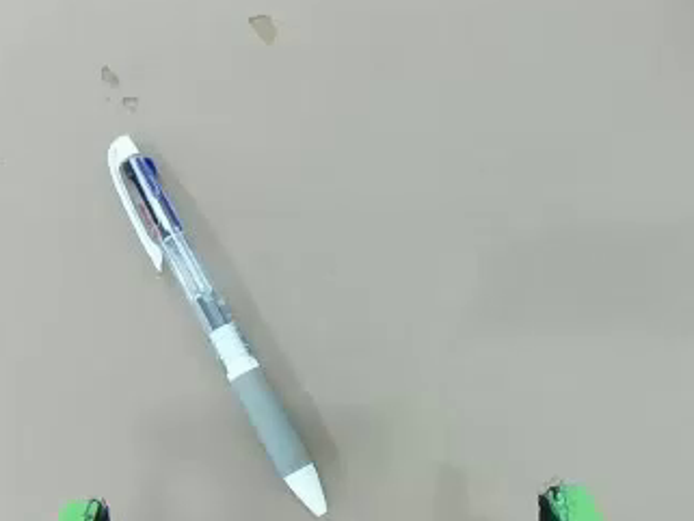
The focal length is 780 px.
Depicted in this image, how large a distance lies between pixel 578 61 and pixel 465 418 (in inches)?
4.97

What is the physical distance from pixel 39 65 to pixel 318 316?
143mm

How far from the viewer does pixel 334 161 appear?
25.9cm

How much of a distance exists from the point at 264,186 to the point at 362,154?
3.4 centimetres

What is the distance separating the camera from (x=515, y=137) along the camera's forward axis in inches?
10.03

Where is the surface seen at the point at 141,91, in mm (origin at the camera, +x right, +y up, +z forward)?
(-73, 61, 269)

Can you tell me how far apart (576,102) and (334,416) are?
13.2cm

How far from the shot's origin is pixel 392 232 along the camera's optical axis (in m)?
0.254

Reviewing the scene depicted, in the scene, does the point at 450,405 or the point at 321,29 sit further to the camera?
the point at 321,29

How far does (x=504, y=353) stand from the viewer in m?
0.244

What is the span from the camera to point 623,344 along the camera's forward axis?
24.1 centimetres

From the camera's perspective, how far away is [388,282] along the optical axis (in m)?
0.251

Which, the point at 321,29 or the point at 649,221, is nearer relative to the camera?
the point at 649,221

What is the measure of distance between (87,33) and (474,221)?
6.22 inches

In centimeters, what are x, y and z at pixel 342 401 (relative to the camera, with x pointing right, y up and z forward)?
(-0.1, -4.5, 24.7)

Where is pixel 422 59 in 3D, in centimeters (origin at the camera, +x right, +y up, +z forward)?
(2.6, 6.9, 26.2)

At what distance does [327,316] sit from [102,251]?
0.081 metres

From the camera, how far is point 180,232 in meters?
0.258

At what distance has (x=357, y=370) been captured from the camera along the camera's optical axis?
0.813 ft

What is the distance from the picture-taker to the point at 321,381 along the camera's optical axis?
0.248 metres
